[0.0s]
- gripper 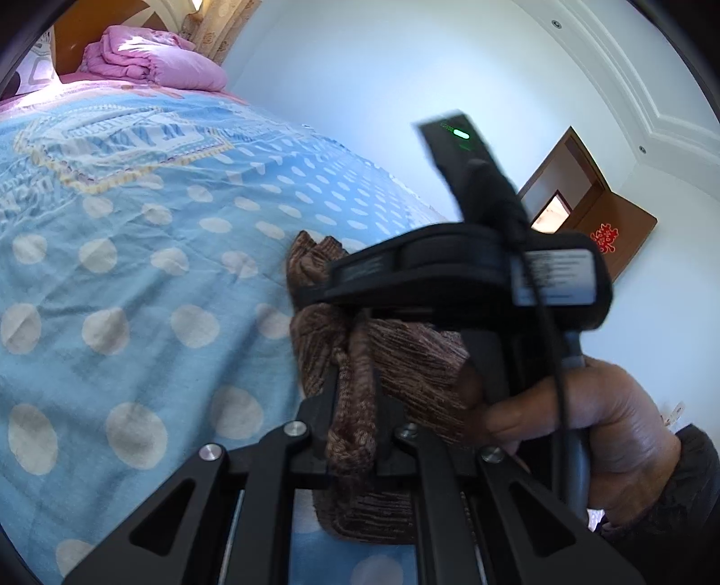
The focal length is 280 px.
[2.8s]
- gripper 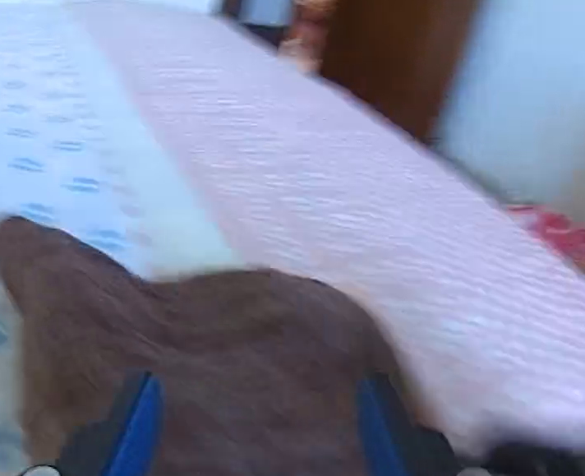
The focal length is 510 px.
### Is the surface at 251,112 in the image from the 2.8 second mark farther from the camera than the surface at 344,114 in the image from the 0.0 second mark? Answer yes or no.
No.

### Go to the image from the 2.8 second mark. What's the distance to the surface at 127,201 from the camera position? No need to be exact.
0.39 m.

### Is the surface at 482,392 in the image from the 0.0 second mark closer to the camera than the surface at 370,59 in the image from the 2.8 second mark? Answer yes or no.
Yes.

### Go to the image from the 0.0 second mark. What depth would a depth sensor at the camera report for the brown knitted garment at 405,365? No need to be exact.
0.19 m.

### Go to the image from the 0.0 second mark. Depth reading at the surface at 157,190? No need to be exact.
0.18 m.

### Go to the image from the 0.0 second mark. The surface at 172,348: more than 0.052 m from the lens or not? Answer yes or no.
Yes.

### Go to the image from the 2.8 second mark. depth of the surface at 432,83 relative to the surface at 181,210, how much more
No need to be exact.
1.82 m.

